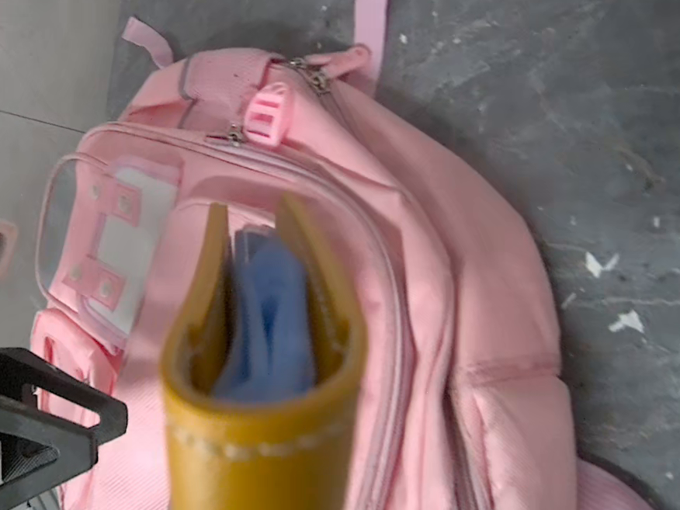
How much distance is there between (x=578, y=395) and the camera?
9.48 inches

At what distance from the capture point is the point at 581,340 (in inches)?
9.51

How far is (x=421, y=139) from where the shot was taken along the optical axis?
28.2 cm

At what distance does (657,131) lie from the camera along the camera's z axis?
230 millimetres

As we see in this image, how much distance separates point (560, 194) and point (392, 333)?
0.095m

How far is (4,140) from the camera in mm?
621

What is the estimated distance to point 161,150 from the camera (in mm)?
337

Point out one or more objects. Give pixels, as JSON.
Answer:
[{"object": "yellow notebook", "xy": [255, 465]}]

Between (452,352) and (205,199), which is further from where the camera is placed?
(205,199)

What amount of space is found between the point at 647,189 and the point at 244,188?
18.0 cm

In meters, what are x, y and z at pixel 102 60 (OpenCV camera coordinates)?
(-0.341, -0.260, 0.694)

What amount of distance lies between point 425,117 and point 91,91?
1.890 feet

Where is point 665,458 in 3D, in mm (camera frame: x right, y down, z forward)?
(118, 71, 220)

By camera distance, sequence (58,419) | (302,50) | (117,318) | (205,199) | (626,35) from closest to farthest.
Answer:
(58,419) < (626,35) < (205,199) < (117,318) < (302,50)

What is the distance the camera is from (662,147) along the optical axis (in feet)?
0.748

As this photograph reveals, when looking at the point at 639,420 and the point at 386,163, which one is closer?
the point at 639,420

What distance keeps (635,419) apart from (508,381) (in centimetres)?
5.2

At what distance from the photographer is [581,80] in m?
0.250
